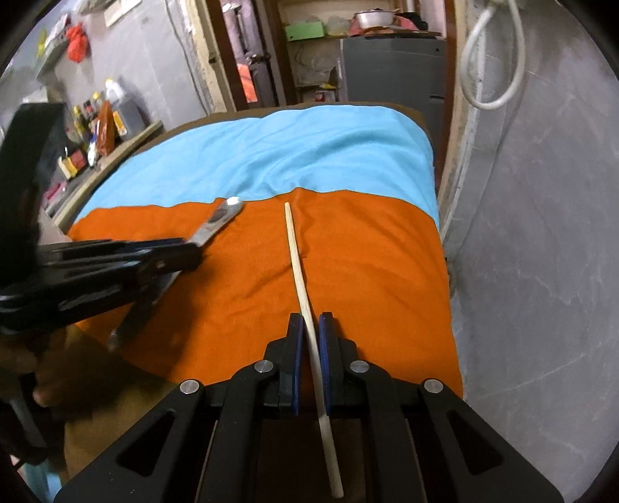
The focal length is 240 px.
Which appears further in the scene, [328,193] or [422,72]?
[422,72]

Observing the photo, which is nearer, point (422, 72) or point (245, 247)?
point (245, 247)

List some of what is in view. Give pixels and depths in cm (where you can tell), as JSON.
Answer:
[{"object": "orange cloth", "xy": [367, 271], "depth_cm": 13.7}, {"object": "cluttered side shelf", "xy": [114, 142]}, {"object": "wooden chopstick", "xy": [299, 271], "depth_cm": 14.1}]

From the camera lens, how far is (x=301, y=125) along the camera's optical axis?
0.236 meters

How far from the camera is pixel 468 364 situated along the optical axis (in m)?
0.661

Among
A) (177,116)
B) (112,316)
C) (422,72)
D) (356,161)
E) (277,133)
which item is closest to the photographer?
(112,316)

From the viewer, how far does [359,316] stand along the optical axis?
120 millimetres

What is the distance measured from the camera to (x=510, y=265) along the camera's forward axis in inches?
18.92

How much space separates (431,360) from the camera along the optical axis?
103 mm

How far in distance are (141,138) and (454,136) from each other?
0.953 meters

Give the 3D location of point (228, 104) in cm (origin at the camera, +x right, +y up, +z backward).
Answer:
(-24.5, 45.2, -60.4)

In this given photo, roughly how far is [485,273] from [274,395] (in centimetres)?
82.3

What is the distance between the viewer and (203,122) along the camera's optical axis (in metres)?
0.322

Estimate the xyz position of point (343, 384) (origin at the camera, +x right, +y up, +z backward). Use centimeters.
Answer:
(1.2, -4.5, -7.2)

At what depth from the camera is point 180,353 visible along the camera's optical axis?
11.5 cm

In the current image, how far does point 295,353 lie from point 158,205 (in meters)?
0.226

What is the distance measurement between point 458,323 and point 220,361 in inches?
38.41

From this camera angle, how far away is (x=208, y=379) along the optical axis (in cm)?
10.4
